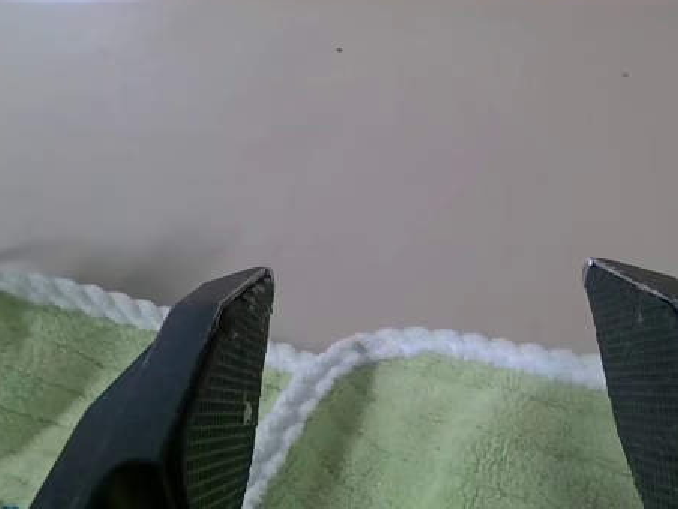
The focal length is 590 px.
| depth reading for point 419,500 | 143 millimeters |
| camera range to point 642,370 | 79 millimeters |
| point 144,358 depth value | 69 millimeters |
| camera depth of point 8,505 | 176 millimeters |
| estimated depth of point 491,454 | 143 millimeters |
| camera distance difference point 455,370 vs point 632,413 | 87 millimeters |
